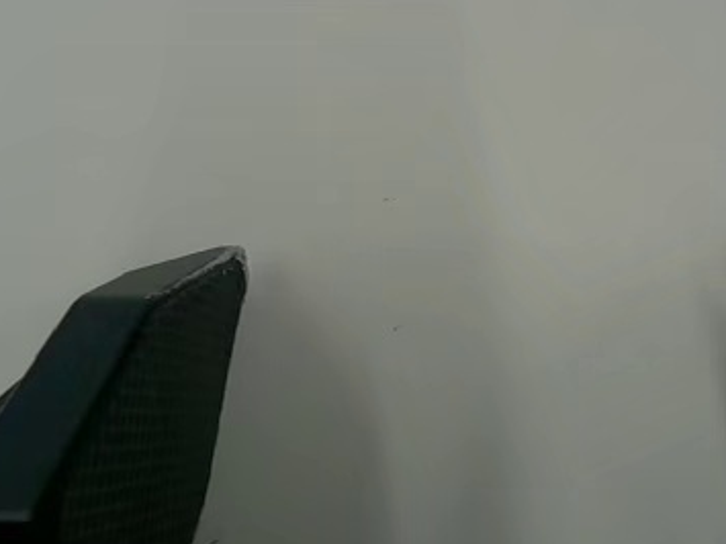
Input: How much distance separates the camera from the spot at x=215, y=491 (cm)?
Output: 10.1 centimeters or so.
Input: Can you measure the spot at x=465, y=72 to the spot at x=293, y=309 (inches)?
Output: Best guess: 2.2 inches.
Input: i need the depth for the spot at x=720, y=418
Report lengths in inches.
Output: It's about 4.1 inches away.
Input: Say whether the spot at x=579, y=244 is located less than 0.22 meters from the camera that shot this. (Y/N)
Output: Y.
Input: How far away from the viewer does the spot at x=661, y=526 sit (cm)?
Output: The depth is 9.8 centimeters.
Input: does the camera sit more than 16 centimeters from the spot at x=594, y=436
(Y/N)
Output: N.
